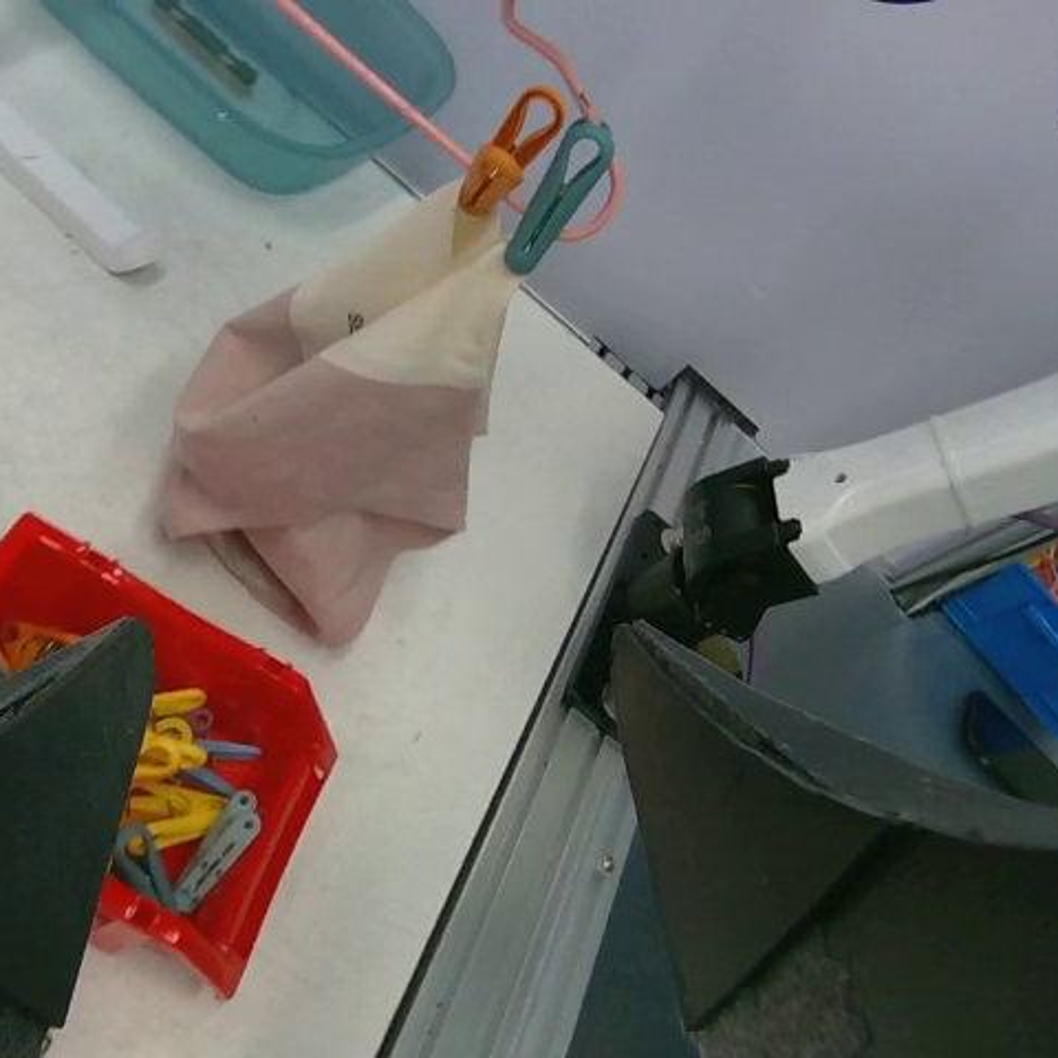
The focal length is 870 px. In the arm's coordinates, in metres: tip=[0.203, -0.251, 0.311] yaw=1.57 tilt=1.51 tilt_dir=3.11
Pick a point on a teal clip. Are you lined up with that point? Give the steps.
Teal clip: pixel (558, 199)
Going straight down, the gripper lands at: (77, 930)
Error right in the image ≈ 0.067 m
Error up in the image ≈ 0.196 m
Image right, in the arm's axes = (cos(yaw), sin(yaw)) = (cos(1.57), sin(1.57)) = (0.001, 1.000)
Image up, in the arm's axes = (-sin(yaw), cos(yaw)) = (-1.000, 0.001)
Move = error right × image right + error up × image up = 0.067 × (0.001, 1.000) + 0.196 × (-1.000, 0.001) = (-0.196, 0.067) m
New position = tip + move = (0.203, -0.251) + (-0.196, 0.067) = (0.007, -0.184) m
Length of the move = √((-0.196)² + 0.067²) = 0.207 m
Lined up (within 0.02 m)? 0.207 ≥ 0.02, so no
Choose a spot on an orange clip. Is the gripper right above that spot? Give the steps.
Orange clip: pixel (499, 166)
Going straight down, the gripper lands at: (77, 930)
Error right in the image ≈ 0.044 m
Error up in the image ≈ 0.201 m
Image right, in the arm's axes = (cos(yaw), sin(yaw)) = (cos(1.57), sin(1.57)) = (0.001, 1.000)
Image up, in the arm's axes = (-sin(yaw), cos(yaw)) = (-1.000, 0.001)
Move = error right × image right + error up × image up = 0.044 × (0.001, 1.000) + 0.201 × (-1.000, 0.001) = (-0.201, 0.044) m
New position = tip + move = (0.203, -0.251) + (-0.201, 0.044) = (0.002, -0.207) m
Length of the move = √((-0.201)² + 0.044²) = 0.206 m
Lined up (within 0.02 m)? 0.206 ≥ 0.02, so no
